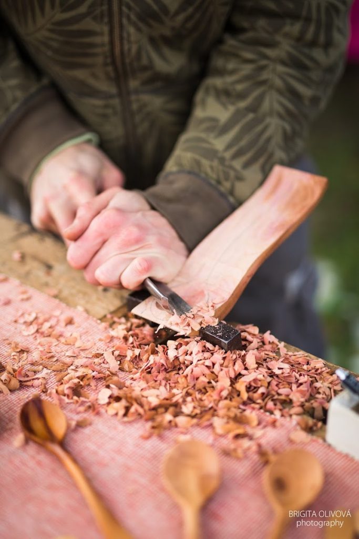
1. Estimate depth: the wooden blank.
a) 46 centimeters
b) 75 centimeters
b) 75 centimeters
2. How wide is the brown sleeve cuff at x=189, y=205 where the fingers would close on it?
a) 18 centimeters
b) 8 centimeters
b) 8 centimeters
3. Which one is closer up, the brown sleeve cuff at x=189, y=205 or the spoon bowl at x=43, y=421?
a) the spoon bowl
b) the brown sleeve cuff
a) the spoon bowl
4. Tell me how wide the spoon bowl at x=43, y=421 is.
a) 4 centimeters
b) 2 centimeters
a) 4 centimeters
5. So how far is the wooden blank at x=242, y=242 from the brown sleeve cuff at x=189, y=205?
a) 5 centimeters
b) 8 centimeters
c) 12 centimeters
b) 8 centimeters
